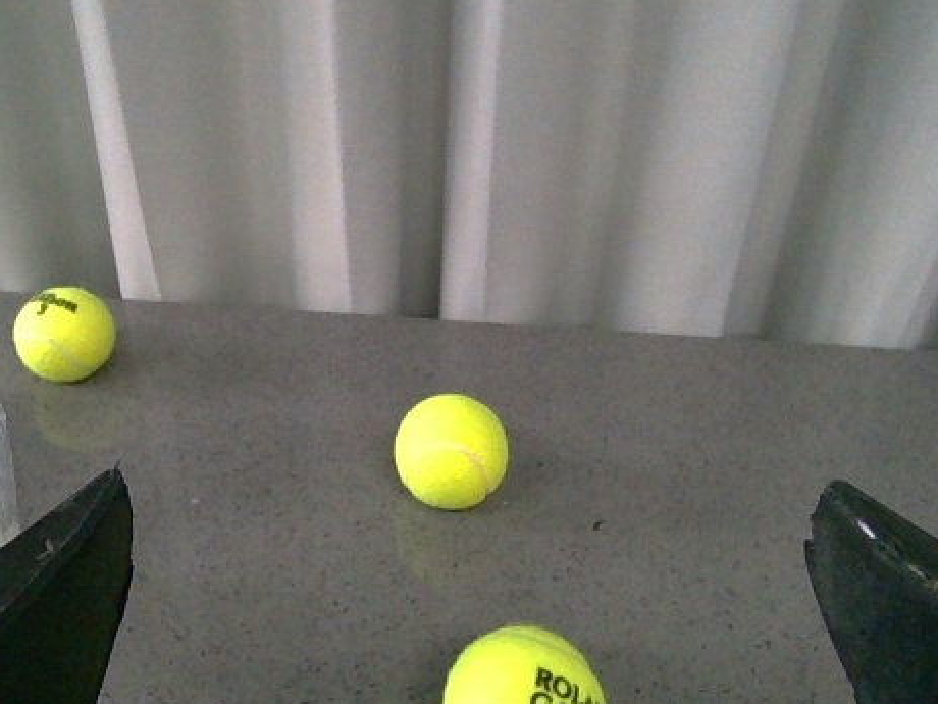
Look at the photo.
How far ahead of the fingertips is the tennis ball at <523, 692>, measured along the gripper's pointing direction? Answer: 4.7 in
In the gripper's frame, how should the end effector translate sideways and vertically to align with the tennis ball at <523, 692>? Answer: right 1.7 in; down 8.2 in
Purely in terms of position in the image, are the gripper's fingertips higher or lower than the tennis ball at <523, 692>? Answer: higher
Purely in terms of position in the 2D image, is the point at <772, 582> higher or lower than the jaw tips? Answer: lower
